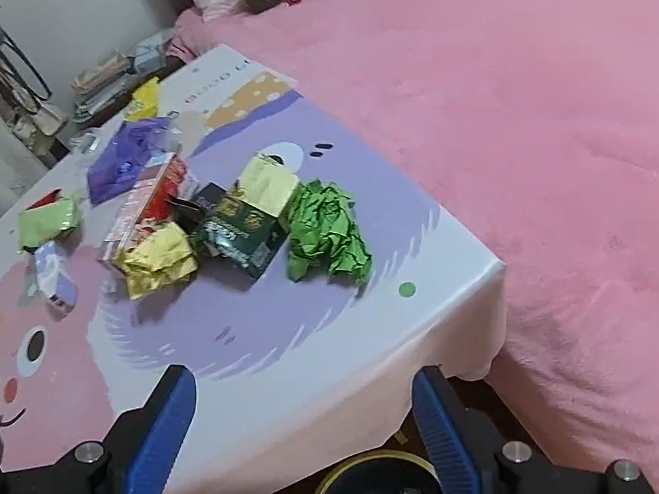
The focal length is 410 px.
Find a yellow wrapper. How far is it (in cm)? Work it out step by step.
Location: (164, 260)
Edge pixels: (145, 237), (166, 285)
Size in pixels = √((166 - 145)² + (285 - 237)²) = 52 px
Actual size ≈ 4.5 cm
Distance = focal length · actual size / size in pixels = 410 · 4.5 / 52 = 35.5 cm
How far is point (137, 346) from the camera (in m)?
0.344
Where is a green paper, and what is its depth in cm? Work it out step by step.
Location: (324, 233)
Edge pixels: (328, 183), (329, 273)
Size in pixels = √((329 - 328)² + (273 - 183)²) = 90 px
Actual size ≈ 7.1 cm
Distance = focal length · actual size / size in pixels = 410 · 7.1 / 90 = 32.3 cm
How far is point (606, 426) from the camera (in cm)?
30.3
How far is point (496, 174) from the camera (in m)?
0.479
